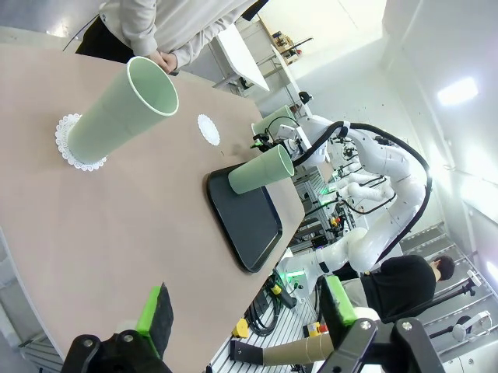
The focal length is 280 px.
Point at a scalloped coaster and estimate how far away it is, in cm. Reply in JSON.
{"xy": [64, 138], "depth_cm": 33.6}
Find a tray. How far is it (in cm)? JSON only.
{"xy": [252, 225], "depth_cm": 76.2}
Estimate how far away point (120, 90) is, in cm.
27.2
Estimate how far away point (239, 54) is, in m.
1.523
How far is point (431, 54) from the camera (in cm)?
239.6
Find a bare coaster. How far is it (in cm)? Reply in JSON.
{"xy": [206, 129], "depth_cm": 74.2}
